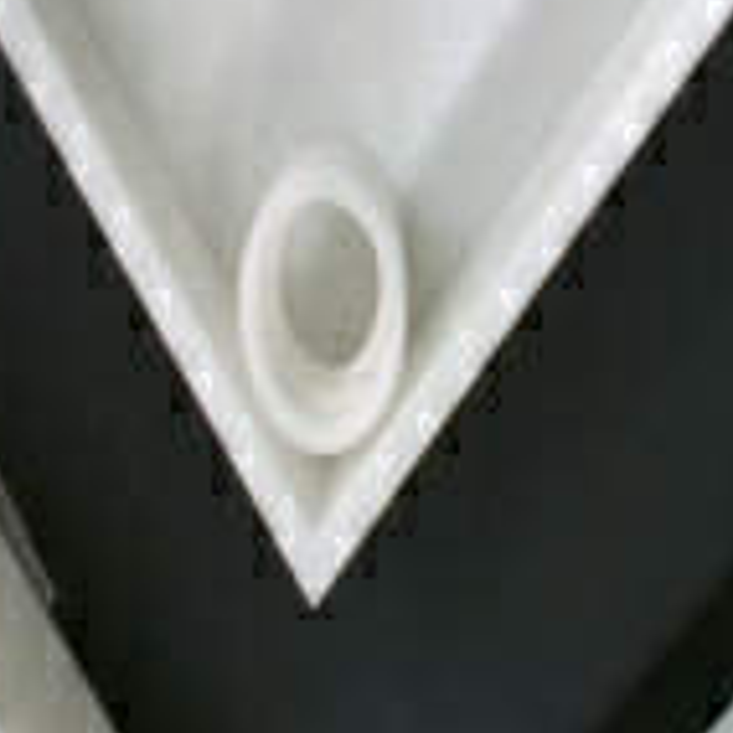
Prompt: Would you say the round socket at column 327, row 301 lies more than 7 cm from where the camera is?
Response: Yes

Prompt: What distance separates point column 585, row 12 from the camera (cm)? Digits only.
Response: 17.3

Prompt: Depth reading at point column 198, row 95 (cm)? Digits only.
Response: 17.8

